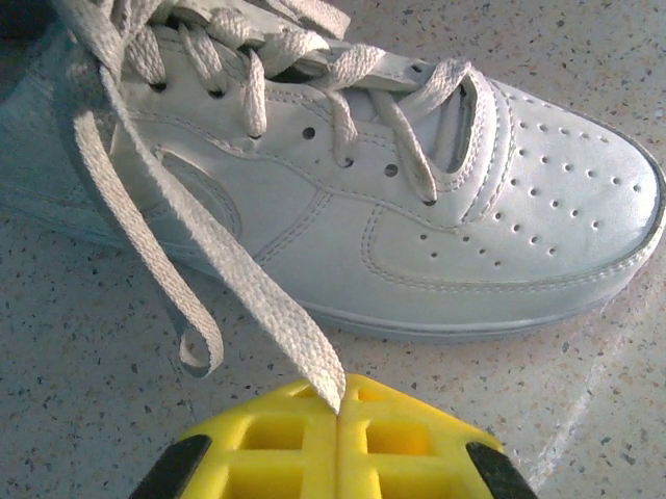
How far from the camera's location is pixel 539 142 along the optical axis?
0.403 ft

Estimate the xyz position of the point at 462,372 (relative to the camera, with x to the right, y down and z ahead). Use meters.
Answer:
(0.054, 0.052, 0.170)

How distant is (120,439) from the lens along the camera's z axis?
0.571 feet

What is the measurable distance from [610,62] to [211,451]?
0.232 meters

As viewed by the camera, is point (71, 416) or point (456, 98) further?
point (71, 416)

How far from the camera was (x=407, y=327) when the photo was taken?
0.139 m

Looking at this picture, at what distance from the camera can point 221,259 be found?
0.256 feet

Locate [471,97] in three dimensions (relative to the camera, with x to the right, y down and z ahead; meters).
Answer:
(0.040, -0.044, 0.115)

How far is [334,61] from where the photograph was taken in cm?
10.7

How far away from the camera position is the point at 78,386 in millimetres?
179

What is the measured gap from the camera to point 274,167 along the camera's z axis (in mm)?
113

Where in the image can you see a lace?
(260, 303)

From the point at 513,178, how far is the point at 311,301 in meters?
0.074

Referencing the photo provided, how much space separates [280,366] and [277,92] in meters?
0.116

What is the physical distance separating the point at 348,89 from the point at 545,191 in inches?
2.64

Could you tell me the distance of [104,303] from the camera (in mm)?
186

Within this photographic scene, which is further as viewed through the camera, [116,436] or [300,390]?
[116,436]
